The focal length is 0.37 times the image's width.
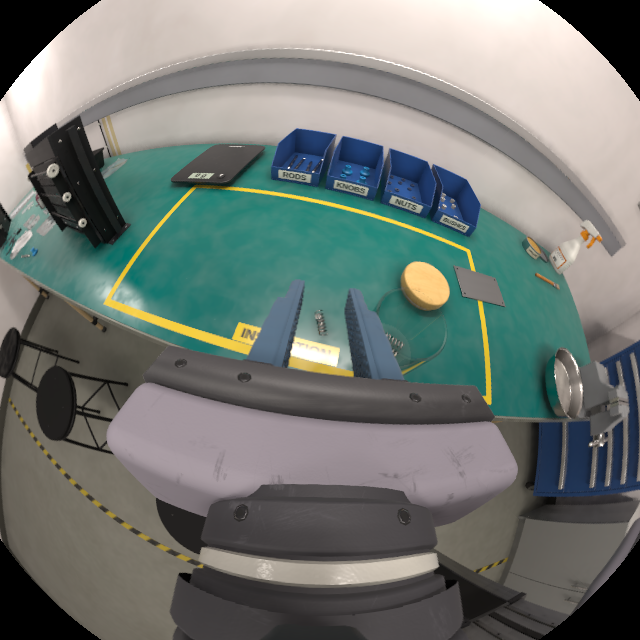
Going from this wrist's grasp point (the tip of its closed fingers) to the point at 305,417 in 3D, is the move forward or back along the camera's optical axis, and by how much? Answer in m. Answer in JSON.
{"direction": "back", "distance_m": 0.143}

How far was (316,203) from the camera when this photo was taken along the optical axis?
40.9 cm

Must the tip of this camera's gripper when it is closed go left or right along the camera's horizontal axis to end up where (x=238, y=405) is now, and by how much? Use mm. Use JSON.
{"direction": "left", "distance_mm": 29}

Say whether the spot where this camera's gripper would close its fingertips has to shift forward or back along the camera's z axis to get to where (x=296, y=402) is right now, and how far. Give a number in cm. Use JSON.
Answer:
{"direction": "back", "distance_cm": 14.1}

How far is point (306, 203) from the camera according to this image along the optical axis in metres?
0.41

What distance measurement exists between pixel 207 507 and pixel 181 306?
0.29m

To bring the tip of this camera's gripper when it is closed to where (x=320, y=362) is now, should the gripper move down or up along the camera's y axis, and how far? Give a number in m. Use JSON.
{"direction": "down", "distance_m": 0.071}

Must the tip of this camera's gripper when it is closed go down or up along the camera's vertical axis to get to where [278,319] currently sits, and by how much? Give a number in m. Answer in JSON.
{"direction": "down", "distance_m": 0.021}

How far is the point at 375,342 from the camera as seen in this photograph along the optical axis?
4.88 inches

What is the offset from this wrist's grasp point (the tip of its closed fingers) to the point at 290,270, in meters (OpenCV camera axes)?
(-0.047, -0.050, 0.119)

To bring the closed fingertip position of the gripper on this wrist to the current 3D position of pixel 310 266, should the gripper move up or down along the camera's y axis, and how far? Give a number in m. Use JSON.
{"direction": "up", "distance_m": 0.057}

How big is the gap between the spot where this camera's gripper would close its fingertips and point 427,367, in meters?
0.18

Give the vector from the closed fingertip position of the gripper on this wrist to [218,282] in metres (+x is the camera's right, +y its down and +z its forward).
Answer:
(-0.147, -0.032, 0.096)

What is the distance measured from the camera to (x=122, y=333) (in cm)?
95.7

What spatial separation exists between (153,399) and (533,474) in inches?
75.60

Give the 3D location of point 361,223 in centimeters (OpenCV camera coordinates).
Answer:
(7.6, -17.6, 39.6)

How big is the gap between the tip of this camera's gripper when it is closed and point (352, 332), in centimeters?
6.1

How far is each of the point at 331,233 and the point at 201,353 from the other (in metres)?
0.34

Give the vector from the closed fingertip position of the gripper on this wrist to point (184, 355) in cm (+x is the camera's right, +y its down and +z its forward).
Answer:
(-5.3, 3.4, -13.3)

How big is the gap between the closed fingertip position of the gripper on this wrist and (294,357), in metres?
0.10
